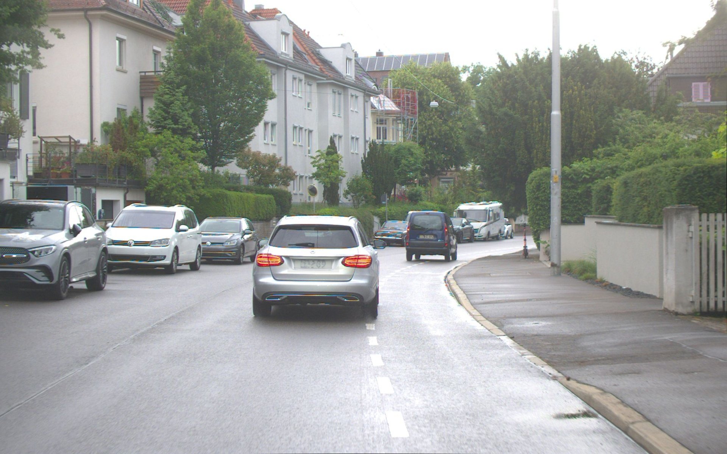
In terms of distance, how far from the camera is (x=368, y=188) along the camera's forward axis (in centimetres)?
7838

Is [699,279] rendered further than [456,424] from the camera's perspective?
Yes

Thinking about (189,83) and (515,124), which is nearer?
(515,124)

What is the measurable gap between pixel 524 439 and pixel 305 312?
8.95 metres

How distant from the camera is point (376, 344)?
1450 centimetres

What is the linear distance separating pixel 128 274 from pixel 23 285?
6.90 m

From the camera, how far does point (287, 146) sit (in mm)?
72752

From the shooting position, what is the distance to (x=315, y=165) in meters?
76.6

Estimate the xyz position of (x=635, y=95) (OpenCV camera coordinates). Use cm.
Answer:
(1125, -518, 5326)

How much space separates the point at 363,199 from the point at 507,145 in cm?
2700

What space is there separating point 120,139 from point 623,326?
41375mm

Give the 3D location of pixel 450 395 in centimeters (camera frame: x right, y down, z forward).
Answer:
(70, 135, 1017)

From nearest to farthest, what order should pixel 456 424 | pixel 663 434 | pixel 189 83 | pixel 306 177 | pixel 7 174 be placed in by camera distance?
pixel 663 434 → pixel 456 424 → pixel 7 174 → pixel 189 83 → pixel 306 177

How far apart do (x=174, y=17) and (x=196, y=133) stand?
847 centimetres

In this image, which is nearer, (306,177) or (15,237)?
(15,237)

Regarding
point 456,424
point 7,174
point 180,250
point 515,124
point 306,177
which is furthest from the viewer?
point 306,177

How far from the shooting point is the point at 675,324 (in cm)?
1570

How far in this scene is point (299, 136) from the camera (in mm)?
73731

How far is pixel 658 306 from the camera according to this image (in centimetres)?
1805

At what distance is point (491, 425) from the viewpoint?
888 cm

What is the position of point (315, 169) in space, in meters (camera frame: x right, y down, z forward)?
(-2.68, -3.11, 76.89)

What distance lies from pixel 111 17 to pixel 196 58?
434 cm

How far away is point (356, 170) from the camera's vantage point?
73.4 metres
